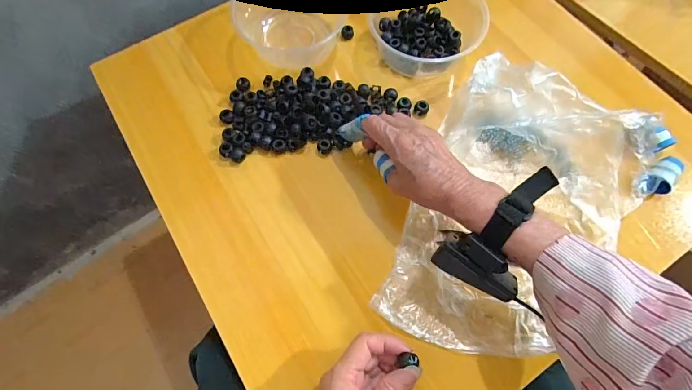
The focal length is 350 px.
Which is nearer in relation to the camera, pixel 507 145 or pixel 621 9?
pixel 507 145

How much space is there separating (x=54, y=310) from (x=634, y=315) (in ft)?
3.634

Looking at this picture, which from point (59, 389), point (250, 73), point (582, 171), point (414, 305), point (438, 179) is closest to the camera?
point (438, 179)

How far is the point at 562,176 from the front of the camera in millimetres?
398

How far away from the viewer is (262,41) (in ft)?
1.545

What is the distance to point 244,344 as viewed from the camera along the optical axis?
0.344 metres

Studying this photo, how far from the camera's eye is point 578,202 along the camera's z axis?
1.260 ft

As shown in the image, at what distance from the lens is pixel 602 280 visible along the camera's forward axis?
24.0 cm

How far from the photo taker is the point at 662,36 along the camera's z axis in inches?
18.87

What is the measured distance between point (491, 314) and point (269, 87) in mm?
365

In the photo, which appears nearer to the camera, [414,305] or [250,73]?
[414,305]

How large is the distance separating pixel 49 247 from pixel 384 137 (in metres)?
0.884

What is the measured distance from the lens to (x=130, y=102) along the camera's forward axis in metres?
0.441

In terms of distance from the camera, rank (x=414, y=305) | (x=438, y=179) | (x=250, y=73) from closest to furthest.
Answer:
(x=438, y=179) < (x=414, y=305) < (x=250, y=73)

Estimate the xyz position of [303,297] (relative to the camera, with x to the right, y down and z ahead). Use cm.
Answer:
(-4.4, 10.6, 36.0)

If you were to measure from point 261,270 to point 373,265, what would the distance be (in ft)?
0.391

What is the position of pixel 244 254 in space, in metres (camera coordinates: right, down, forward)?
(-0.109, 0.064, 0.376)

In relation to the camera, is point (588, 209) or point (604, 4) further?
point (604, 4)

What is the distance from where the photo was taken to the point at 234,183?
406 millimetres

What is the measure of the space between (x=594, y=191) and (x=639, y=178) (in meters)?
0.043

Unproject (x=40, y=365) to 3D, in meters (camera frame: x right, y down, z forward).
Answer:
(-0.715, 0.400, 0.820)

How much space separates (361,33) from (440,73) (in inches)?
4.72

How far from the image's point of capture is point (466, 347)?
0.333 m
